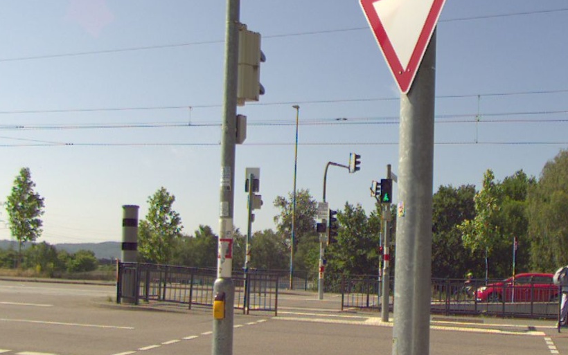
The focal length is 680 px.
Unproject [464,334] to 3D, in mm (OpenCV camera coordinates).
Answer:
(3475, 2881, 12719)

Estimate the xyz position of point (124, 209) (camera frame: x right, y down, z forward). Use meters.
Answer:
(-4.18, 0.82, 18.14)

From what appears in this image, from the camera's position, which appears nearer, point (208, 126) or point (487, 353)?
point (208, 126)

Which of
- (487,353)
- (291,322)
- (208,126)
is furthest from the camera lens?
(291,322)

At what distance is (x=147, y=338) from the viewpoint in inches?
423

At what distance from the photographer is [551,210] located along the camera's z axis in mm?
66870

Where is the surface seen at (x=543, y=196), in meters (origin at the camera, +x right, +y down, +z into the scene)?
(25.93, 1.72, 67.36)

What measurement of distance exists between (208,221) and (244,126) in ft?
2.50

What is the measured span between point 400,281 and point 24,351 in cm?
662

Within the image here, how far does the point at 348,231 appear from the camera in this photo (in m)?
70.9

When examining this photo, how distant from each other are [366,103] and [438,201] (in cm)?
6689

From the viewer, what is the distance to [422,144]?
174 inches

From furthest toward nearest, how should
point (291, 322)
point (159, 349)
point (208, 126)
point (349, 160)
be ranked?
point (349, 160) → point (291, 322) → point (159, 349) → point (208, 126)

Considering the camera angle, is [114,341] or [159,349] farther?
[114,341]

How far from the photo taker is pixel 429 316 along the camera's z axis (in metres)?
16.0

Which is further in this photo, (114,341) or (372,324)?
(372,324)

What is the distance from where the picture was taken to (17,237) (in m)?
52.7

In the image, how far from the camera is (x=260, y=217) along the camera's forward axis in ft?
17.4

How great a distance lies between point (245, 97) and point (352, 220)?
214 ft

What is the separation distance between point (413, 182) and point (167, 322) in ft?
31.3

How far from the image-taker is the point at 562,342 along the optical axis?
11.8 metres

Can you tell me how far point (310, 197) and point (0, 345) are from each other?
19.0m

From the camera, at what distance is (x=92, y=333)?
36.4 ft
